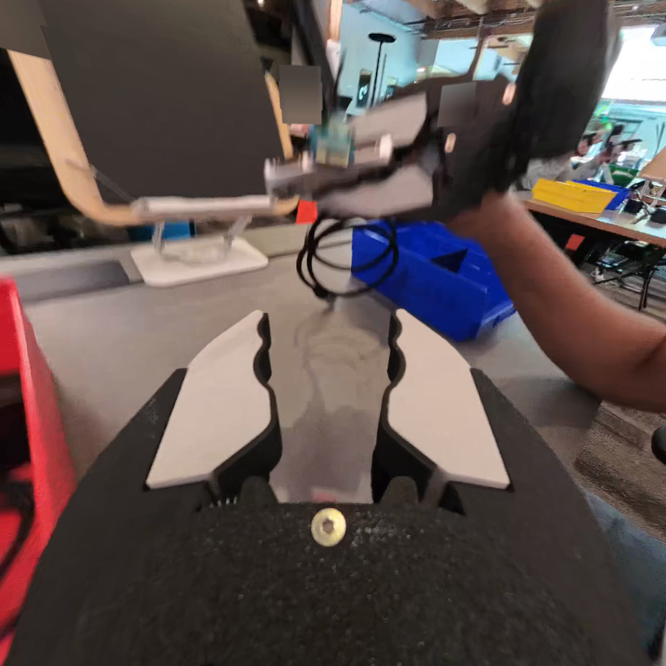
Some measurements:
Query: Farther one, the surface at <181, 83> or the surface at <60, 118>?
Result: the surface at <181, 83>
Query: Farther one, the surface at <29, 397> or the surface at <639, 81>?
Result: the surface at <639, 81>
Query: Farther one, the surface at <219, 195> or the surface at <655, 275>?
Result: the surface at <655, 275>
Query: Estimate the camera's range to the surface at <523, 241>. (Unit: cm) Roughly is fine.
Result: 27 centimetres
